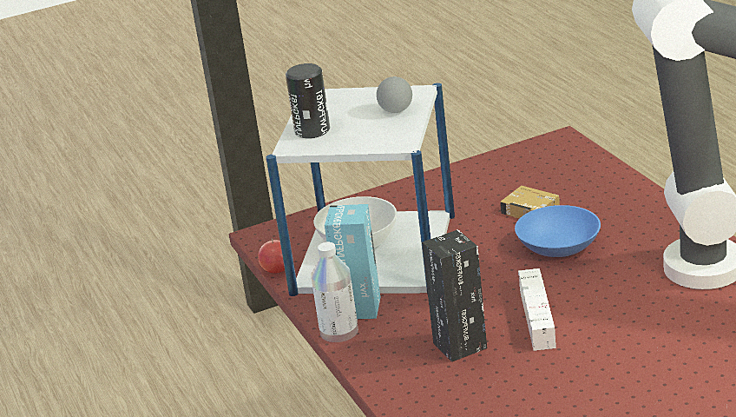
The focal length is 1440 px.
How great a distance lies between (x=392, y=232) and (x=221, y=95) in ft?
4.080

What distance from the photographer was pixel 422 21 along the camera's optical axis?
6.148 metres

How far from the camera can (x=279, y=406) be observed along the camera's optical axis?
151.61 inches

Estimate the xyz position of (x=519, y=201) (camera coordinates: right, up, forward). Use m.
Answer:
(0.299, 0.013, 2.848)

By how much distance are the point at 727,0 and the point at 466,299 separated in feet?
12.852

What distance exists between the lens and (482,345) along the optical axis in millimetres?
2462

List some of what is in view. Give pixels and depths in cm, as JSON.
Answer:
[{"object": "bowl", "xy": [557, 230], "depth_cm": 277.4}]

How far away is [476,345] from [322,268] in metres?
0.294

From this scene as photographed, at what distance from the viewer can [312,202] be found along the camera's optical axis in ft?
15.854

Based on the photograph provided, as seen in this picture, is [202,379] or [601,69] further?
[601,69]

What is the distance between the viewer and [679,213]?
250.8cm

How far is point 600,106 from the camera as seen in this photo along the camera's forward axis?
5.221 meters

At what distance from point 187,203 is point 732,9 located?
2.900 m

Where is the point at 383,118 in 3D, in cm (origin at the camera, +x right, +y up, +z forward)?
(2.8, 16.4, 264.6)

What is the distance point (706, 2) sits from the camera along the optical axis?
2.327 meters

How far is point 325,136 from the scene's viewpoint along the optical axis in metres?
2.606

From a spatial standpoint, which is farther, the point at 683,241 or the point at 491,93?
the point at 491,93
